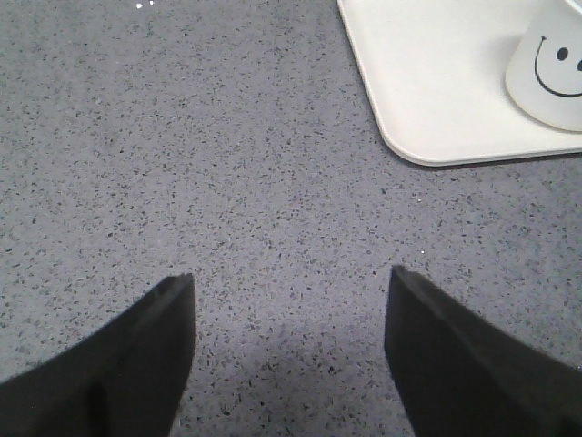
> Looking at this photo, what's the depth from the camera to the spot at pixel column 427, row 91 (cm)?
34.9 centimeters, roughly.
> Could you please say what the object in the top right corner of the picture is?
A white smiley-face cup
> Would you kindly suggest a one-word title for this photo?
Countertop
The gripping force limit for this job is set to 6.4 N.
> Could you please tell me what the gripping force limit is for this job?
The gripping force limit is 6.4 N.
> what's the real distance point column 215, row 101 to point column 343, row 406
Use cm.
The distance is about 22.4 centimeters.
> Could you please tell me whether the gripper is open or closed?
It is open.
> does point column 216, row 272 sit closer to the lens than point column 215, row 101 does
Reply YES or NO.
YES
